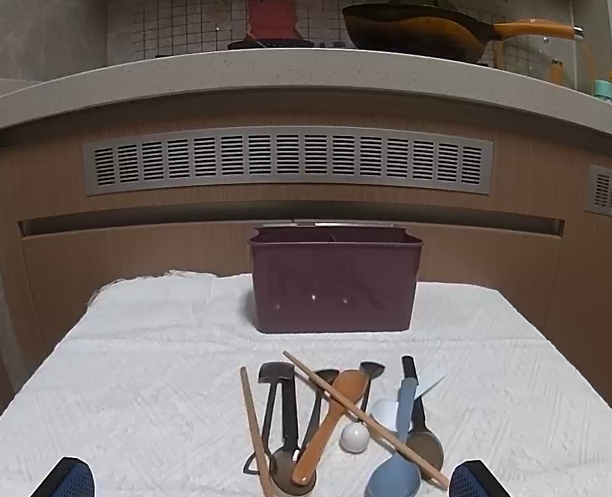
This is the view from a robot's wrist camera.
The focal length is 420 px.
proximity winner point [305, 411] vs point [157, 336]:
Point [305, 411]
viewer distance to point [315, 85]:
0.522m
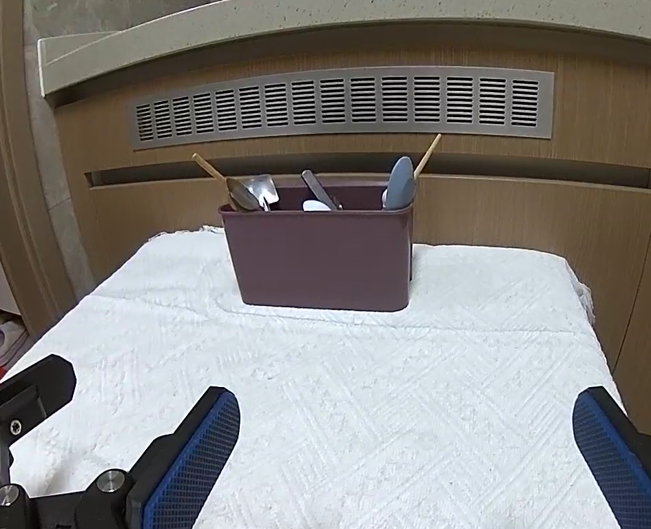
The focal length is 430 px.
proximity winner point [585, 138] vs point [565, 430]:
Point [565, 430]
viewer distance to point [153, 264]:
0.560m
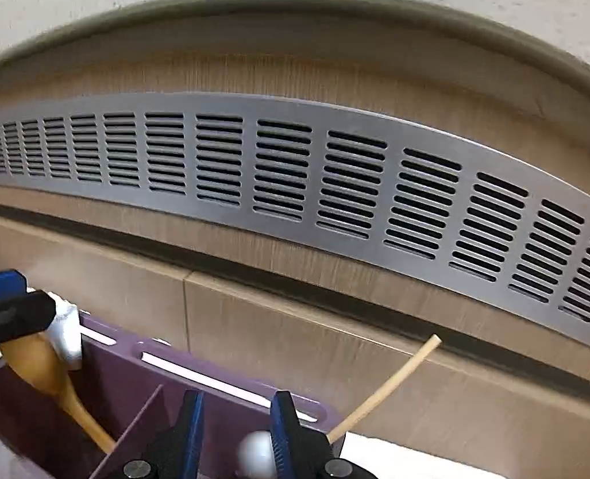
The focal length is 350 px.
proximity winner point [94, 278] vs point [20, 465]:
Point [20, 465]
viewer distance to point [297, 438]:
0.084m
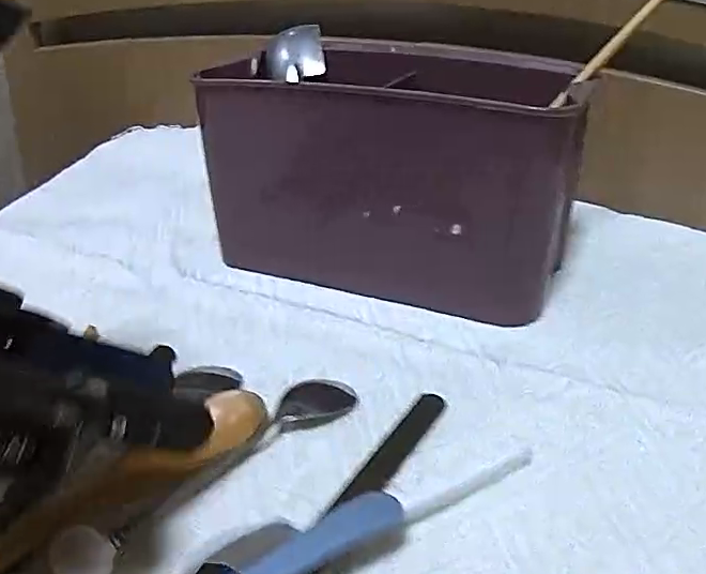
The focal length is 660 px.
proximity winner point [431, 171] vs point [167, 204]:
Point [431, 171]
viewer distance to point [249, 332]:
0.304m
